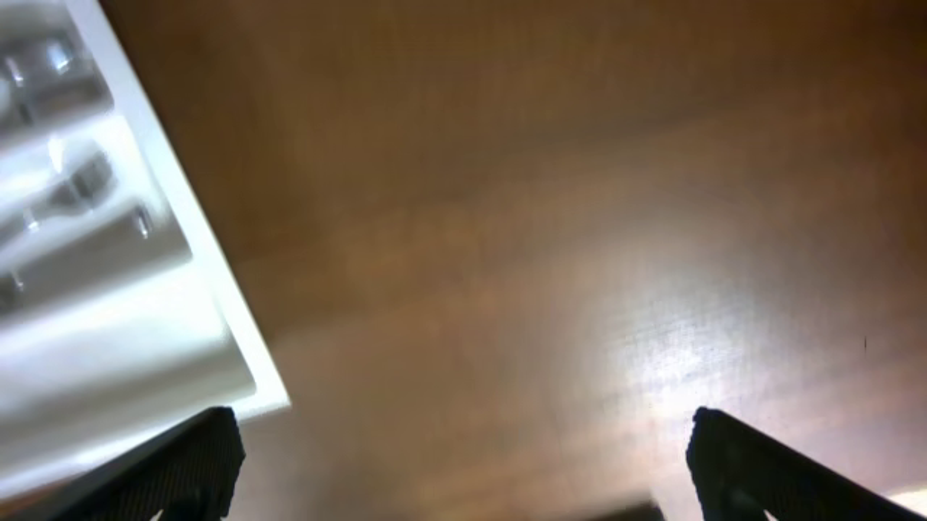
| remaining stroke from the gripper tips to the white plastic five-compartment cutlery tray seen at [133, 348] | 0.235m |
| the white plastic five-compartment cutlery tray seen at [133, 348] sideways correction | 0.262m left |
